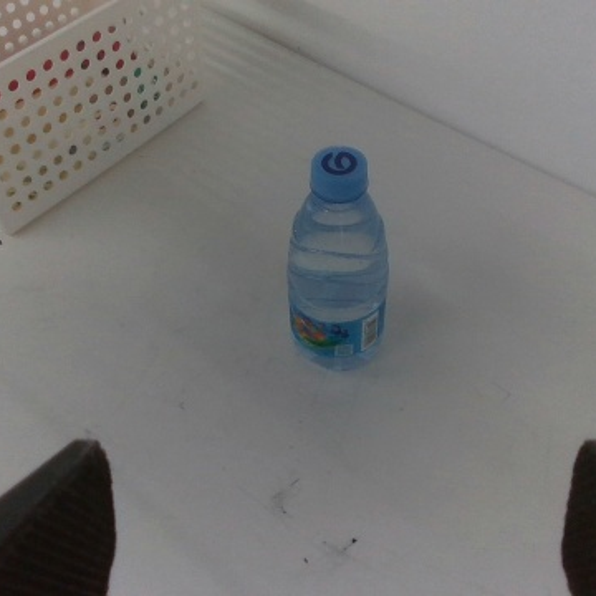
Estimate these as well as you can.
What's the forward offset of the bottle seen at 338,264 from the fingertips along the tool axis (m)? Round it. 0.32 m
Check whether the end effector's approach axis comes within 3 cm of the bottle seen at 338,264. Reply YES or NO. NO
